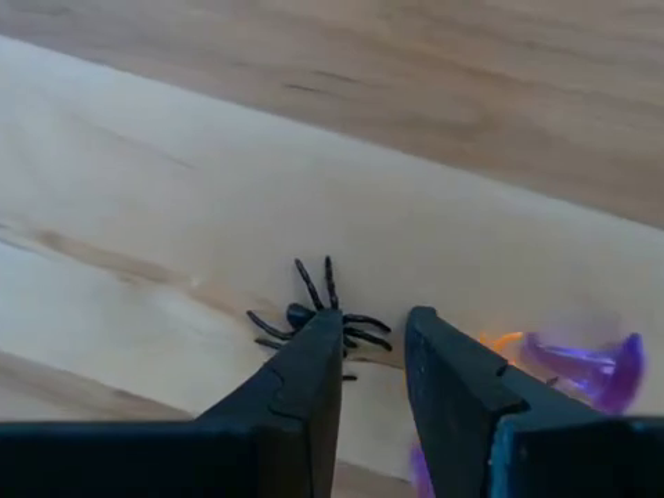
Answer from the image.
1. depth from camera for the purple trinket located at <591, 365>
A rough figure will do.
4 in
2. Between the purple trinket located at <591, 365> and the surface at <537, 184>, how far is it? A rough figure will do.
2 in
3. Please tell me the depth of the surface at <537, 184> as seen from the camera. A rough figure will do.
4 in
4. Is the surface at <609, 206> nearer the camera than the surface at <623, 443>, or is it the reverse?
the surface at <623, 443>
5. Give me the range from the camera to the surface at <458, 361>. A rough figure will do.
3 in
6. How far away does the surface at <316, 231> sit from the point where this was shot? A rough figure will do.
4 in
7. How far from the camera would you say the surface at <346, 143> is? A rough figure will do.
4 in
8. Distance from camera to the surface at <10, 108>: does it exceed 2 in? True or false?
true
